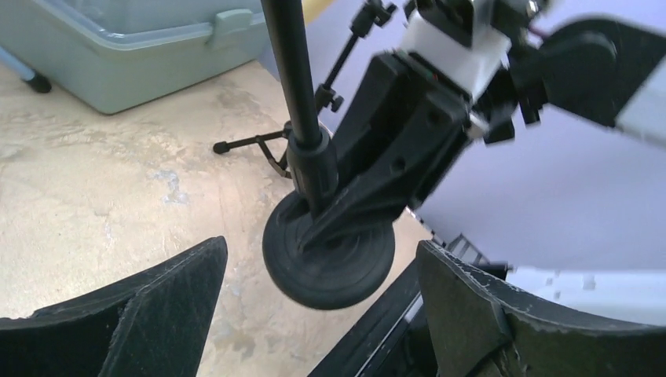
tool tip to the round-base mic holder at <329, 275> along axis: 3.9 cm
